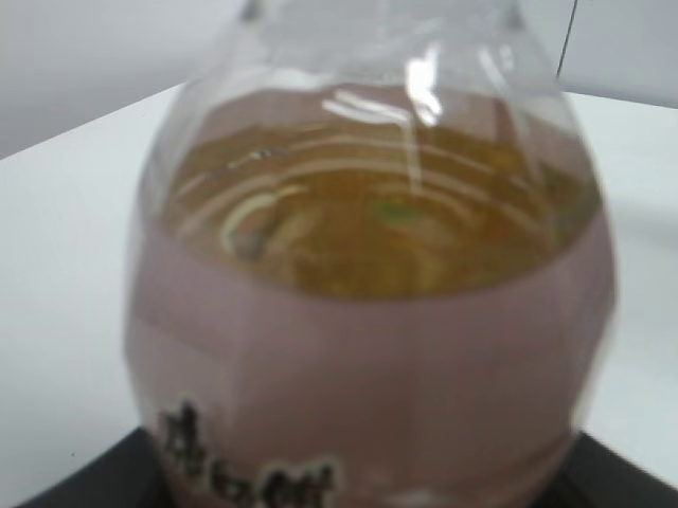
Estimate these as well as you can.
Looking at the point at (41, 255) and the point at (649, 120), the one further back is the point at (649, 120).
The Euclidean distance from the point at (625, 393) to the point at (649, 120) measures 298 mm.
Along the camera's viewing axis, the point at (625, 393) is 207 mm out.
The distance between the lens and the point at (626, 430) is 193 mm.
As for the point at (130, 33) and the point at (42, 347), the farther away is the point at (130, 33).
